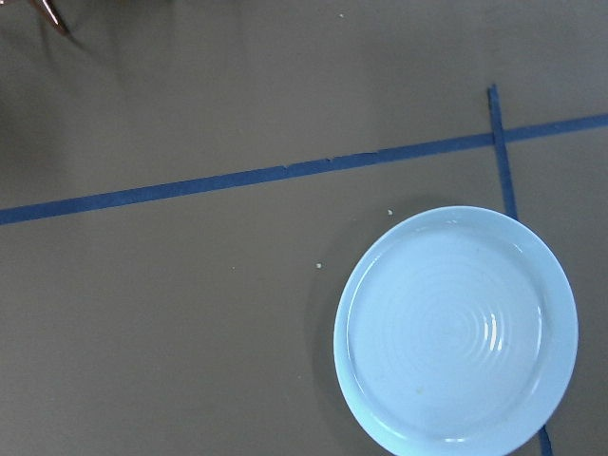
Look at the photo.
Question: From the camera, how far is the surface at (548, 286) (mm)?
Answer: 330 mm

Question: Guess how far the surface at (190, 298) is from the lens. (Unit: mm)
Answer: 303 mm

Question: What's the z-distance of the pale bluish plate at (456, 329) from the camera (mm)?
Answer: 329 mm

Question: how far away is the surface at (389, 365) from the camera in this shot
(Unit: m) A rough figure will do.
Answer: 0.32 m

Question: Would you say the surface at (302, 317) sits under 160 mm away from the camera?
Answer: nope

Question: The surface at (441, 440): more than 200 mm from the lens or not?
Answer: yep

